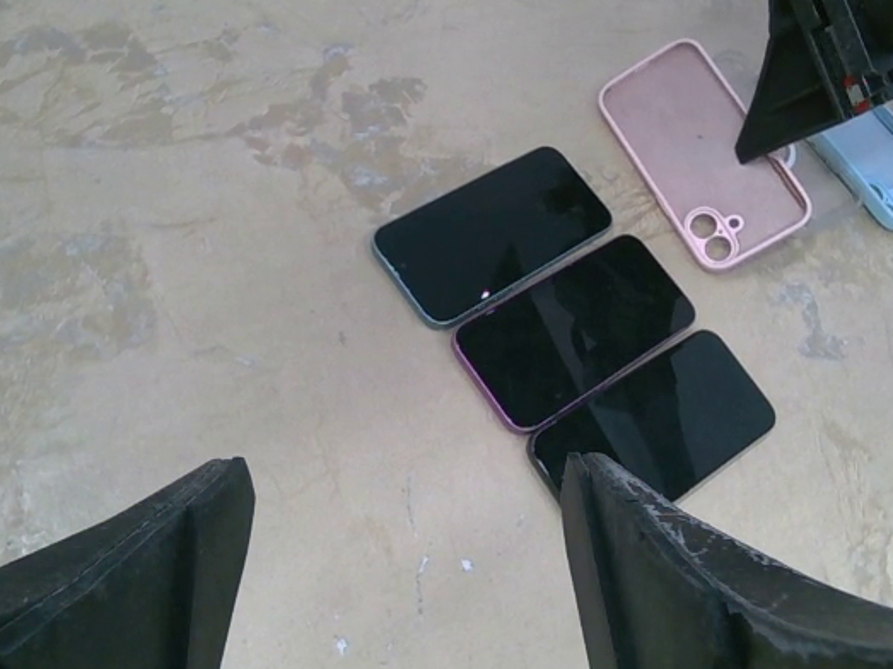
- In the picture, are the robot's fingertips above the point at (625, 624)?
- yes
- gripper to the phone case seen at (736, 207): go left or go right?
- right
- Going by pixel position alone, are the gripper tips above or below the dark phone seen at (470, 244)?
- below
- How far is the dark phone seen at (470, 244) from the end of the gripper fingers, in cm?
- 29.5 centimetres
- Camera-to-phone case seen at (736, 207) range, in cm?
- 49.0 centimetres
